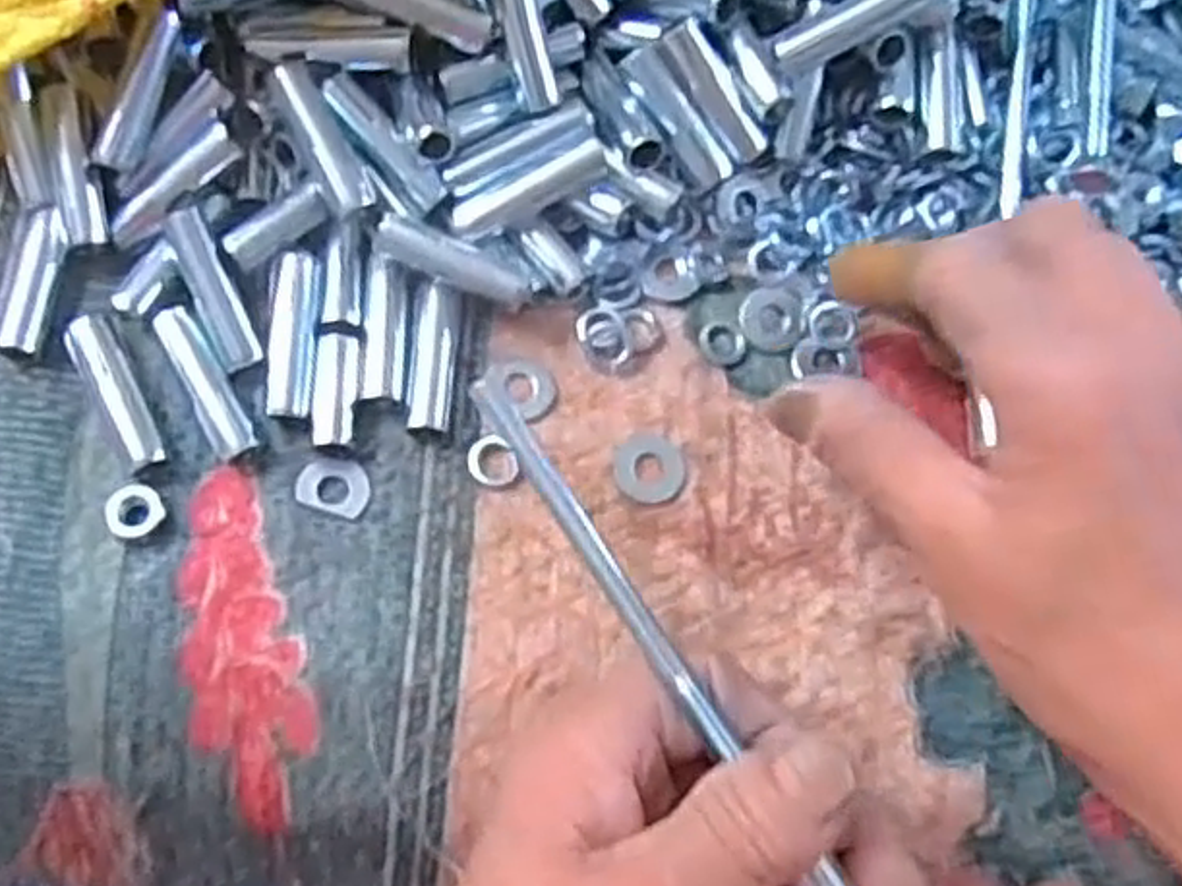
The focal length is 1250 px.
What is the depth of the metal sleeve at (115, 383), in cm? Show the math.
Endpoints: (77, 317), (156, 465)
Actual size ~ 4.2 cm
Size in pixels = sqrt((156 - 77)**2 + (465 - 317)**2) = 168 px
Depth = focal length * actual size / size in pixels = 1250 * 4.2 / 168 = 31.2 cm
